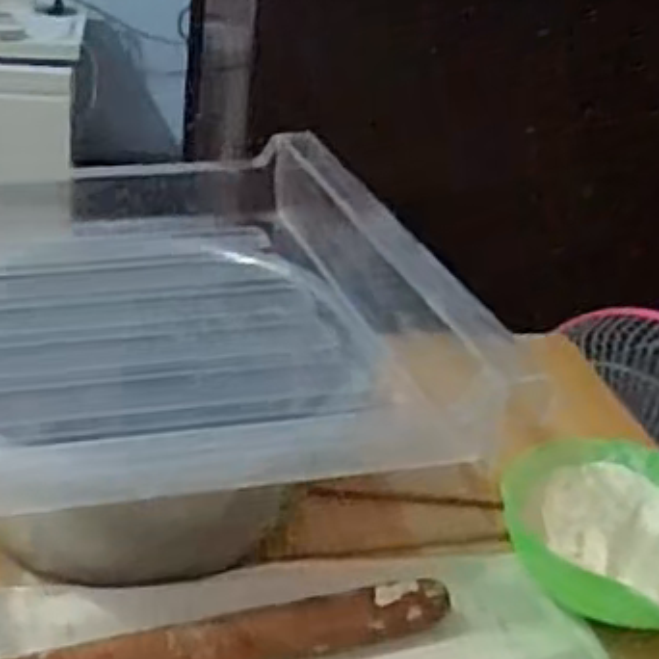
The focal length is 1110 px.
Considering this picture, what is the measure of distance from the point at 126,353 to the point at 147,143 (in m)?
1.641

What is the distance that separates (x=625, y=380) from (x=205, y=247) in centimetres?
42.5

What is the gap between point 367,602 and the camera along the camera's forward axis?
639mm

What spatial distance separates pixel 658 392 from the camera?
40.18 inches

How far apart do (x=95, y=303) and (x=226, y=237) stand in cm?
12.9

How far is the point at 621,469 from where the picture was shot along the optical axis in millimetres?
753

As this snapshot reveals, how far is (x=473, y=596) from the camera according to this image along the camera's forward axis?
0.700 meters

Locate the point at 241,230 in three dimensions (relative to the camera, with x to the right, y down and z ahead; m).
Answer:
(-0.069, -0.077, 0.863)

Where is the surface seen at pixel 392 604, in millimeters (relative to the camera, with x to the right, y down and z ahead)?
(33, 153, 641)

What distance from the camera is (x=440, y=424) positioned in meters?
0.603

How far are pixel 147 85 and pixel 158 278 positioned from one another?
1555mm

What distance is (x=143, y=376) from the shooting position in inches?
27.64

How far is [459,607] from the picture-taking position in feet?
2.253

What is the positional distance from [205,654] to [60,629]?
0.273 ft

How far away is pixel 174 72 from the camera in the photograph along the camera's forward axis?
2.232m

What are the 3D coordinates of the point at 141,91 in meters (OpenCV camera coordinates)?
(-0.389, -0.494, 2.260)

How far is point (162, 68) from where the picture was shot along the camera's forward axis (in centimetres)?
223.6
